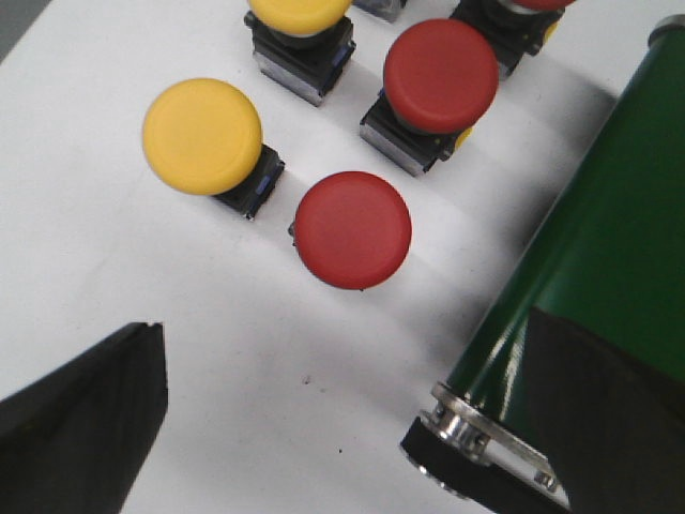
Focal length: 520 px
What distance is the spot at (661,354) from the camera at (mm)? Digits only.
172

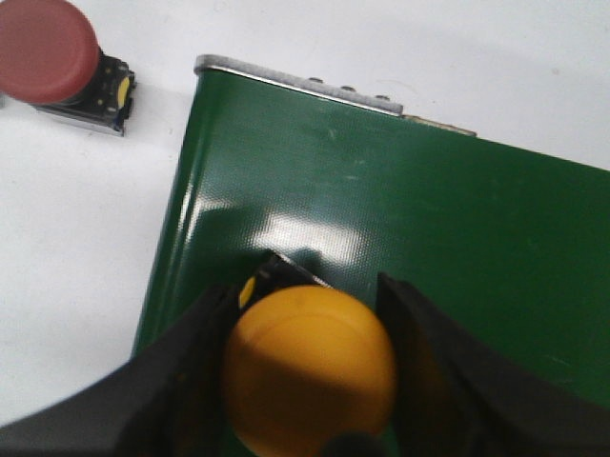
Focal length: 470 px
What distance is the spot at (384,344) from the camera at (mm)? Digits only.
108

